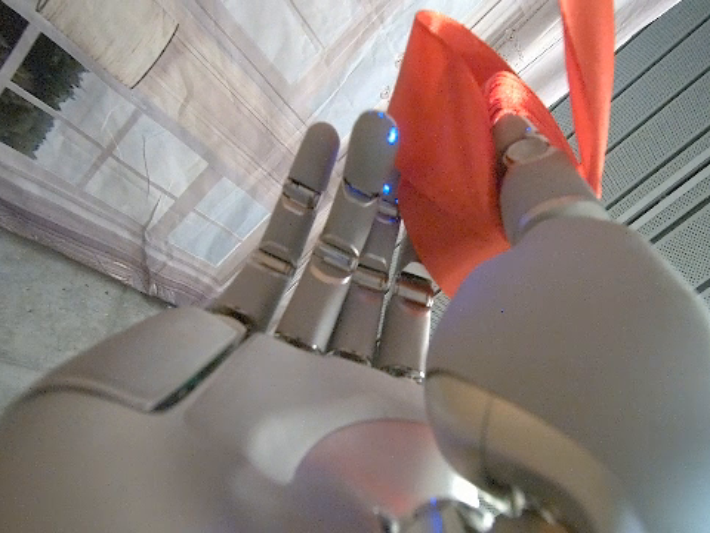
[request] Tell me how far it is between the roll at pixel (459,176) and the spot at pixel (116,228). Measure in inches. Leave out the unit.
[reply] 28.2
[request] Tell me if the spot at pixel (250,286) is nearer to the camera than 1.9in. Return a boolean.
[reply] false
[request] Which of these two is further from the camera: the roll at pixel (459,176), the spot at pixel (95,182)?
[reply] spot at pixel (95,182)
[request] Looking at this photo, is the spot at pixel (550,30) or the spot at pixel (692,160) farther from where the picture was taken?
[reply] spot at pixel (692,160)
[request] From where the camera is, is the spot at pixel (116,228) the more distant one compared to the spot at pixel (416,178)? Return a boolean.
[reply] true
